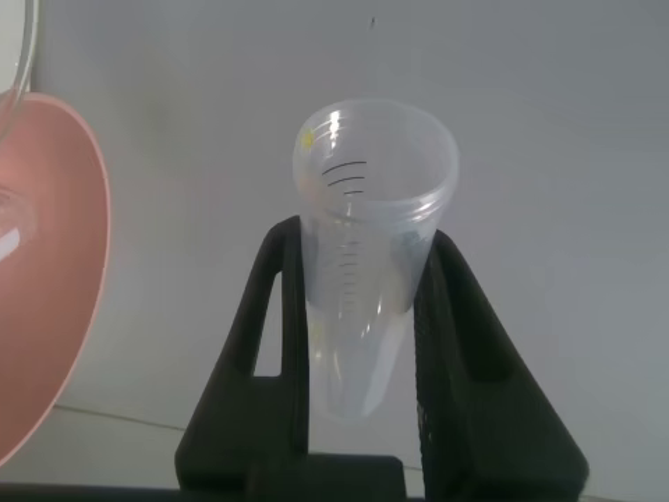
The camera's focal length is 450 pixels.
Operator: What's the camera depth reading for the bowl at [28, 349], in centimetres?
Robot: 22 cm from the camera.
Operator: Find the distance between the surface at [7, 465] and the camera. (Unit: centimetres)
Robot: About 37 cm.
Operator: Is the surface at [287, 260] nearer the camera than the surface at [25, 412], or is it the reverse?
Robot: The surface at [287, 260], by the look of it.
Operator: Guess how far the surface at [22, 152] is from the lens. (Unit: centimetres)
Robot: Close to 20 cm.
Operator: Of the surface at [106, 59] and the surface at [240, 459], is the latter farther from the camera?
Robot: no
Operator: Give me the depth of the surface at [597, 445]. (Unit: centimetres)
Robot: Looks like 38 cm.
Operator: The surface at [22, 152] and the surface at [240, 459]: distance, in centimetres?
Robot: ~19 cm
